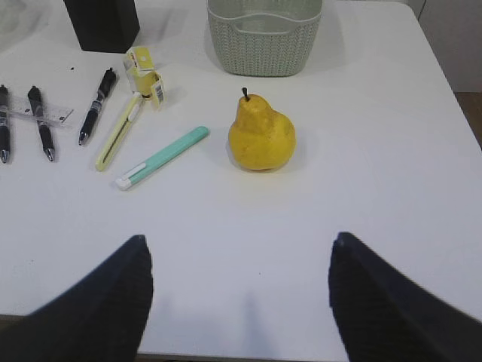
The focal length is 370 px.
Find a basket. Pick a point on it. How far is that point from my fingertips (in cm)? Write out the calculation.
Where the fingertips would meet: at (238, 244), depth: about 12.1 cm
Basket: at (263, 38), depth: about 47.1 cm
Ahead = object depth - fingertip depth = 47.1 - 12.1 = 35.0 cm
Right of the fingertips: about 2.8 cm
Down from the fingertips: about -18.8 cm
Total distance = sqrt(ahead^2 + right^2 + down^2) = sqrt(35.0^2 + 2.8^2 + (-18.8)^2) = 39.8 cm
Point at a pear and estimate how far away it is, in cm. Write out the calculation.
Location: (261, 132)
Edges: (233, 124), (295, 143)
Size in the image = sqrt((295 - 233)^2 + (143 - 124)^2) = 65 px
Actual size: about 7.0 cm
Depth = focal length * actual size / size in the image = 370 * 7.0 / 65 = 39.8 cm
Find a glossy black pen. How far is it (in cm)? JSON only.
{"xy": [109, 78], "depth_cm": 51.4}
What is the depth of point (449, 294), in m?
0.33
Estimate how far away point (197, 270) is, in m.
0.35
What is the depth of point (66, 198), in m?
0.40
